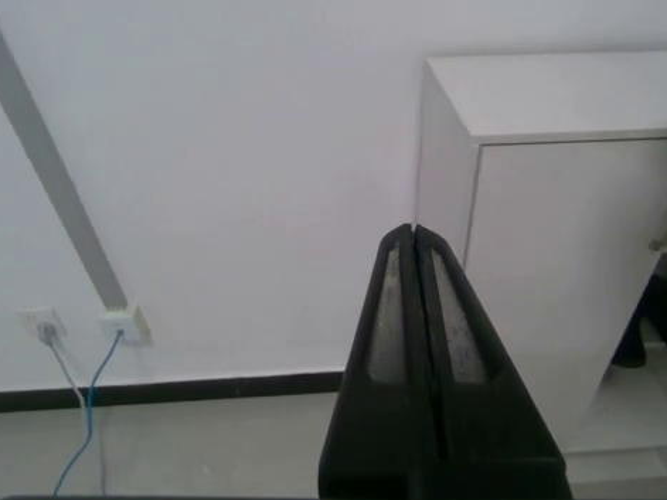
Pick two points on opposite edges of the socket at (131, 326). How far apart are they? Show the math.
Actual span: about 8.9 cm
Endpoints: (102, 332), (147, 323)
Span in pixels = sqrt((147 - 102)^2 + (332 - 323)^2) = 46 px
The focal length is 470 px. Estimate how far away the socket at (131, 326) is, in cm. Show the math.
Distance = focal length * actual span / span in pixels = 470 * 8.9 / 46 = 90.9 cm
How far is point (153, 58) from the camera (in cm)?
65.6
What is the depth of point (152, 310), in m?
0.949
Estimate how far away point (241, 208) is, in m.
0.815
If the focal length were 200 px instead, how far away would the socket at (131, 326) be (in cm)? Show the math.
Distance = focal length * actual span / span in pixels = 200 * 8.9 / 46 = 38.7 cm
